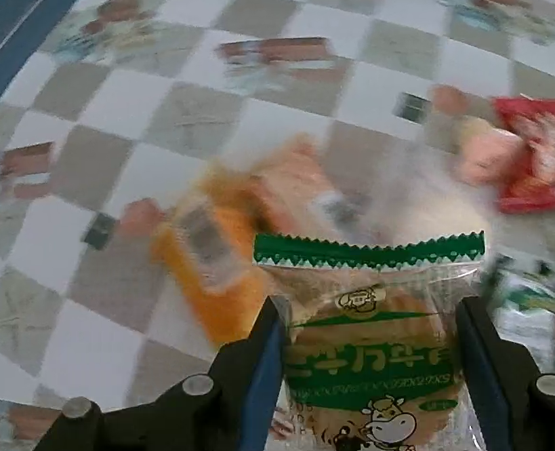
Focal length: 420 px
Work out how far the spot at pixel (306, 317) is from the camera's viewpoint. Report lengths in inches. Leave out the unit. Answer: 4.2
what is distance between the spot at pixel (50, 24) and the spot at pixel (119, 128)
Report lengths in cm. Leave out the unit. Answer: 19.8
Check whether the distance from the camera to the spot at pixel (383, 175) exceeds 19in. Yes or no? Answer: No.
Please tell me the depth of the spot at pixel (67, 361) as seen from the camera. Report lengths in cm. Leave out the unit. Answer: 23.8
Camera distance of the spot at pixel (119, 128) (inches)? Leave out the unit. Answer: 11.9
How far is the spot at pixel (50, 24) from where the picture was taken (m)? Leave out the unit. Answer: 0.364
